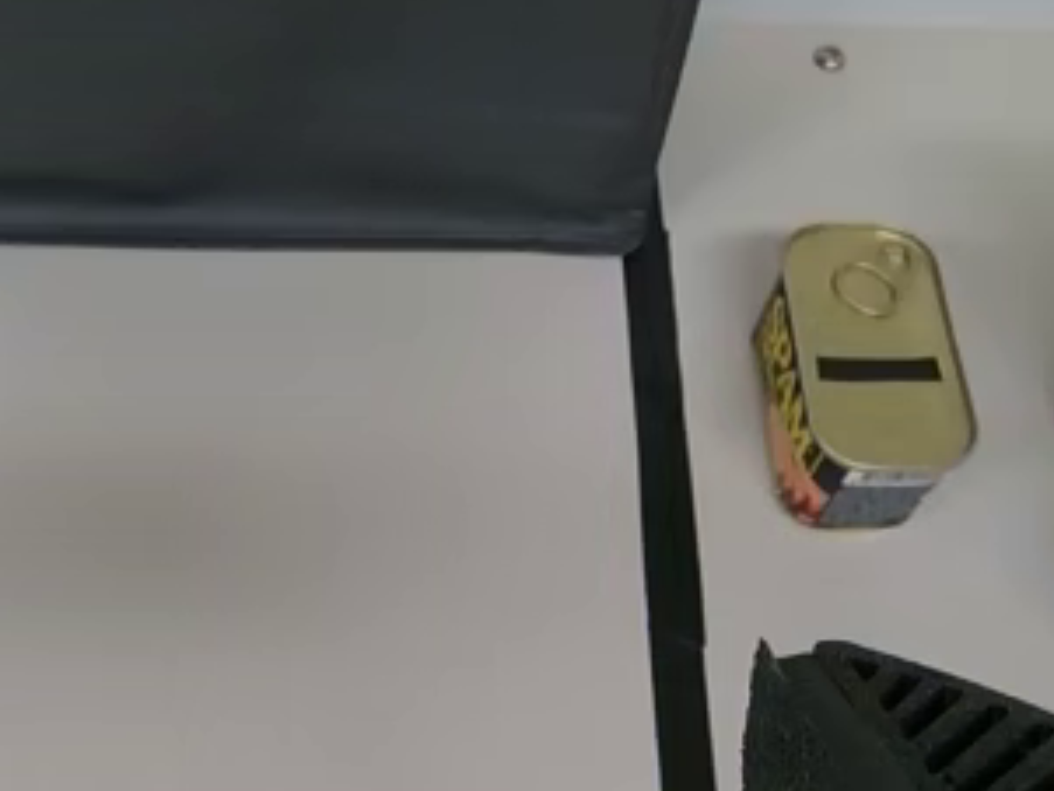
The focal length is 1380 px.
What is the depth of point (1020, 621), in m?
0.477
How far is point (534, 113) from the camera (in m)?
0.485
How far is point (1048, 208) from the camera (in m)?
0.555
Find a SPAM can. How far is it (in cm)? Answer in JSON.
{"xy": [873, 421], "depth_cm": 45.5}
